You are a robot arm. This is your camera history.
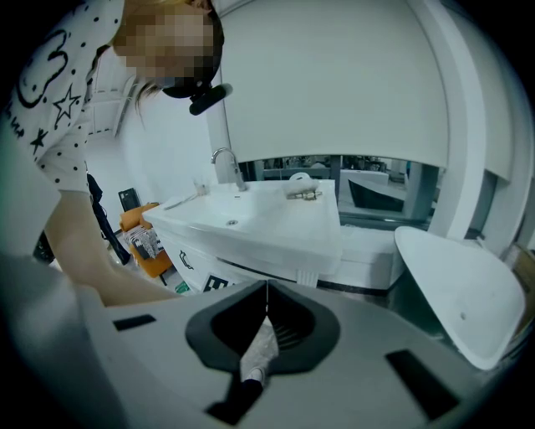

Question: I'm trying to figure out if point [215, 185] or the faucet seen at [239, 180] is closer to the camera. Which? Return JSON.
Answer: {"estimate": "faucet seen at [239, 180]"}

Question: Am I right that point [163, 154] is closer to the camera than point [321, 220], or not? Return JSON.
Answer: {"estimate": false}

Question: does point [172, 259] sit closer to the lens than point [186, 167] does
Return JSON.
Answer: {"estimate": true}

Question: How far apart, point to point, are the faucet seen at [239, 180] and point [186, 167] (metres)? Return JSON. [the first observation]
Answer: {"estimate_m": 0.690}

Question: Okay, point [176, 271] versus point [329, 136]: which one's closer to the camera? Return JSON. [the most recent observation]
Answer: {"estimate": "point [329, 136]"}

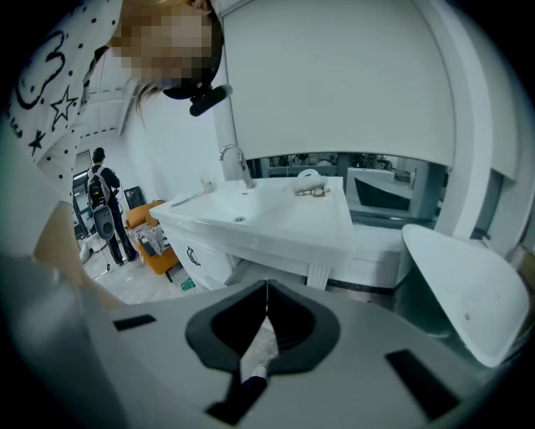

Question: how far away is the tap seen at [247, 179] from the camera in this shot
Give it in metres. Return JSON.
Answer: {"estimate_m": 0.678}

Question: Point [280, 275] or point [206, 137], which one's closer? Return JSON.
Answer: {"estimate": "point [280, 275]"}

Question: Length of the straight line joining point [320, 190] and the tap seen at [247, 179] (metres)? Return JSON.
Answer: {"estimate_m": 0.389}

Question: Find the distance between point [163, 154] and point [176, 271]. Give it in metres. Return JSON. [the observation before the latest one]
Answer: {"estimate_m": 1.257}

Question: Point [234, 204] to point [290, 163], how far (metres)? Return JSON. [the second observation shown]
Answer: {"estimate_m": 0.972}

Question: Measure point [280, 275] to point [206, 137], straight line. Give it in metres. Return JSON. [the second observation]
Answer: {"estimate_m": 1.020}

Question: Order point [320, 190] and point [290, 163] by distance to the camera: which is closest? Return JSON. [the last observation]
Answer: {"estimate": "point [320, 190]"}

